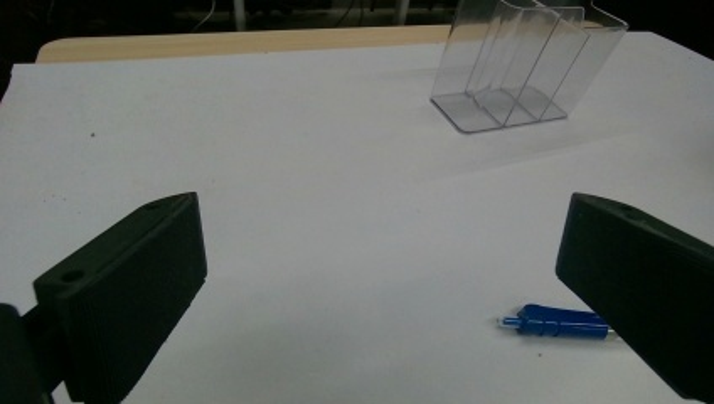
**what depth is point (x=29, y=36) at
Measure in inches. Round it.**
About 48 inches.

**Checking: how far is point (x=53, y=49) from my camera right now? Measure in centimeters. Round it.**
About 35 centimeters.

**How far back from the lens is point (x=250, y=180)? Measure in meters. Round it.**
About 0.24 meters.

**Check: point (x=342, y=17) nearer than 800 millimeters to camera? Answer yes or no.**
No.

